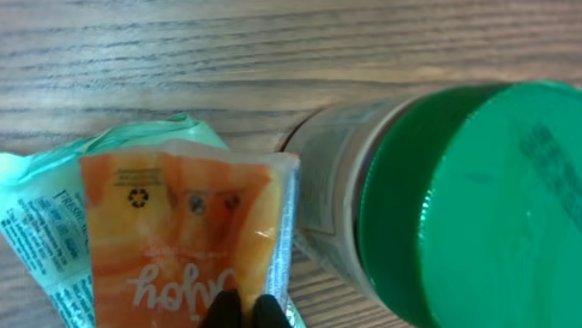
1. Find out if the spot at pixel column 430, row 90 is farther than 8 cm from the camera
yep
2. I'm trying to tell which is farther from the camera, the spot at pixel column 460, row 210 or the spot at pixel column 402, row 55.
The spot at pixel column 402, row 55 is further away.
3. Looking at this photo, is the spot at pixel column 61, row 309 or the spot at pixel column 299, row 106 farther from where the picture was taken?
My answer is the spot at pixel column 299, row 106.
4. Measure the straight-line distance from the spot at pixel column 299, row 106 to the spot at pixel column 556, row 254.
Close to 9.6 cm.
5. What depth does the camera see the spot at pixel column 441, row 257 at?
That's 8.1 cm.
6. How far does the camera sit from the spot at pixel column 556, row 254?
8.8 cm, roughly.
